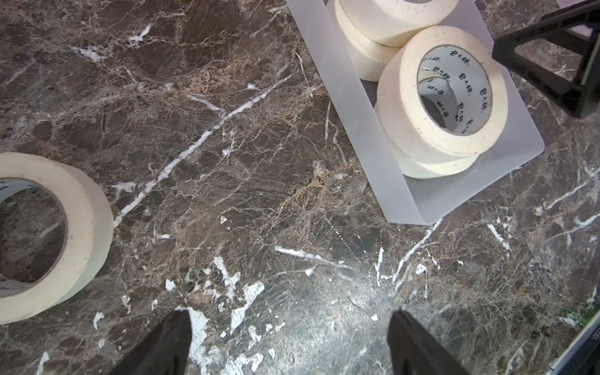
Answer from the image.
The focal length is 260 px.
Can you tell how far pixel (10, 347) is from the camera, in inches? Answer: 8.1 inches
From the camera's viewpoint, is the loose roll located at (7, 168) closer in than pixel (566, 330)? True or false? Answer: true
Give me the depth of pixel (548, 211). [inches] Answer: 13.8 inches
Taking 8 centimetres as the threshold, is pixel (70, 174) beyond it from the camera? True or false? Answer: true
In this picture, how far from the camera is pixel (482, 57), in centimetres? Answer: 24.8 centimetres
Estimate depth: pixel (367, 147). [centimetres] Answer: 26.4 centimetres
